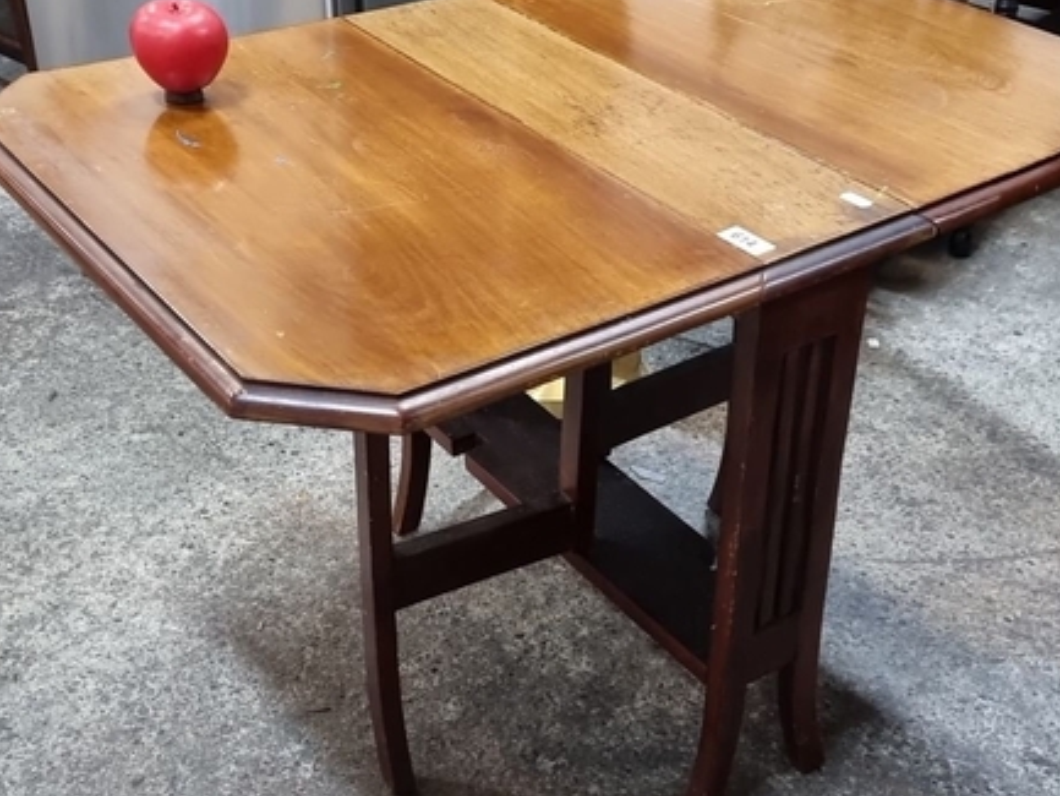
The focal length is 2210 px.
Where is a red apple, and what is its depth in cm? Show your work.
Position in the image: (179, 45)
Edge pixels: (155, 1), (201, 99)
Size in pixels = √((201 - 155)² + (99 - 1)²) = 108 px
Actual size ≈ 9.0 cm
Depth = focal length · actual size / size in pixels = 2210 · 9.0 / 108 = 184.2 cm
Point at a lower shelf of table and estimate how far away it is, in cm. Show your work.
Position in the image: (623, 527)
Edge pixels: (478, 412), (708, 625)
Size in pixels = √((708 - 478)² + (625 - 412)²) = 313 px
Actual size ≈ 31.1 cm
Depth = focal length · actual size / size in pixels = 2210 · 31.1 / 313 = 219.6 cm
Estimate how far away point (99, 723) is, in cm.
215.6
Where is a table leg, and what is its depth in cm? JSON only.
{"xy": [774, 522], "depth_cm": 190.8}
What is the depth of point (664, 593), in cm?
212.1
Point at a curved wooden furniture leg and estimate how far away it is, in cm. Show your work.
Position in the image: (380, 611)
Edge pixels: (368, 434), (395, 792)
Size in pixels = √((395 - 368)² + (792 - 434)²) = 359 px
Actual size ≈ 31.9 cm
Depth = focal length · actual size / size in pixels = 2210 · 31.9 / 359 = 196.4 cm
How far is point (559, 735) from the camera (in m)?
2.17
